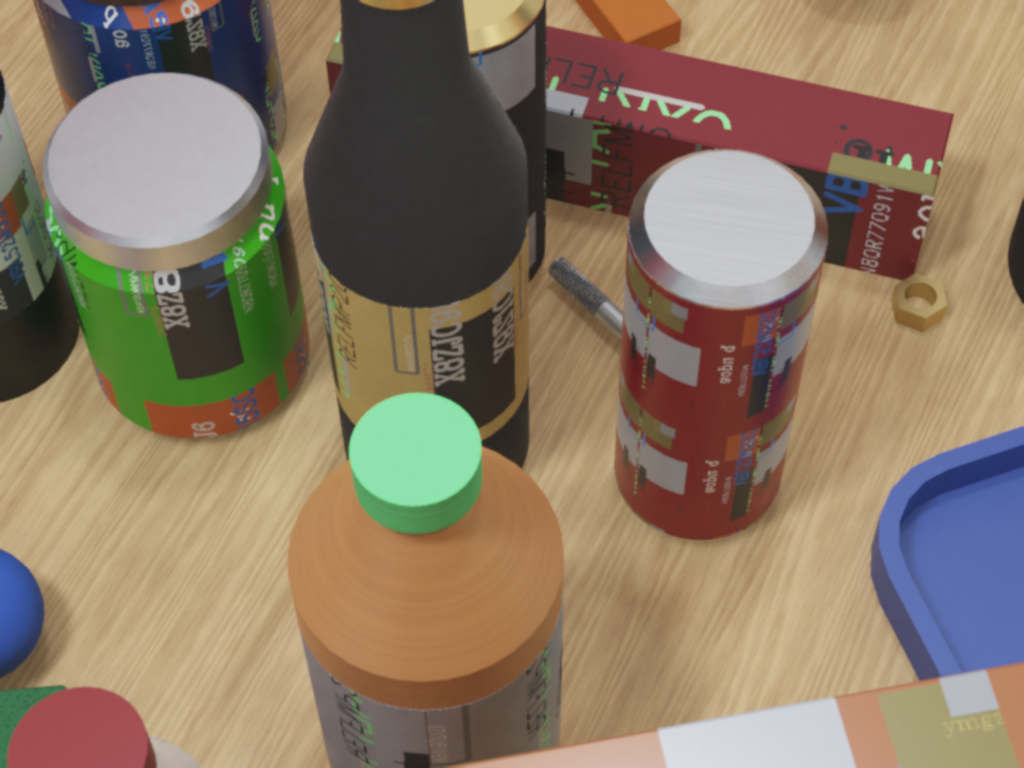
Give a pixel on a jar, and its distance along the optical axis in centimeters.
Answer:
[178,253], 58.0 centimeters

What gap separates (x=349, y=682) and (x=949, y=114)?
297mm

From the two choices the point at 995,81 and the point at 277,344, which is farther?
the point at 995,81

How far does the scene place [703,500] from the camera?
0.614m

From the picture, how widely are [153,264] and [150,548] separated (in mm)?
104

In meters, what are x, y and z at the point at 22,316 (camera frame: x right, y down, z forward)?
(-0.154, -0.021, 0.644)

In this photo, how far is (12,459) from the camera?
0.660 m

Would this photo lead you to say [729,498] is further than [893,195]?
No

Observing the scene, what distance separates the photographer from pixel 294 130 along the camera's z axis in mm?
734

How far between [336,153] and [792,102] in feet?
0.682

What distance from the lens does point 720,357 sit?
550 millimetres

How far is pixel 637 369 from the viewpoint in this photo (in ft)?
1.894

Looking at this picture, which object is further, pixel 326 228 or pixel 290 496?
pixel 290 496

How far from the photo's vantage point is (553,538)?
0.505 meters

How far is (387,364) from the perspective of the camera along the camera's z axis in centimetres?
57.5

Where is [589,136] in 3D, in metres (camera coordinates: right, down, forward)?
(0.026, -0.082, 0.680)

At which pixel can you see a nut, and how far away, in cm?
(923,291), 68.7 cm

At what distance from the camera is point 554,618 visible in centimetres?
50.9

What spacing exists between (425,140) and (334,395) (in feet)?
0.584
